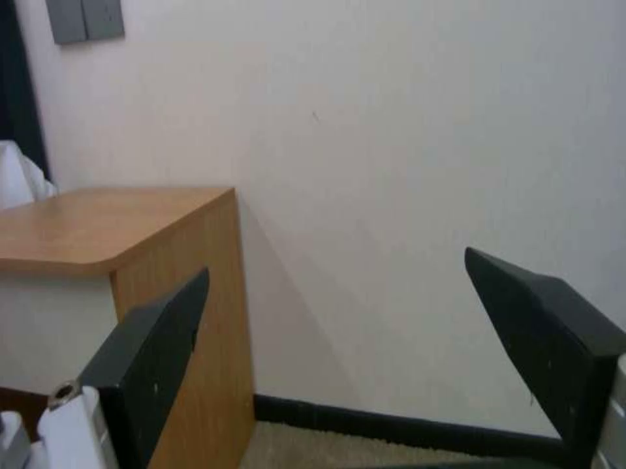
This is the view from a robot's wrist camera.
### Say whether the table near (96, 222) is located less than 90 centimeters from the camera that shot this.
yes

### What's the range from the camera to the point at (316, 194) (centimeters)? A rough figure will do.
63 centimeters

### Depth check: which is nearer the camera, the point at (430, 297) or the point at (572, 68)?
the point at (572, 68)

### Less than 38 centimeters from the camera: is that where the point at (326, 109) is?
no

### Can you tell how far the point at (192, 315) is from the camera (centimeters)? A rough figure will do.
11 centimeters

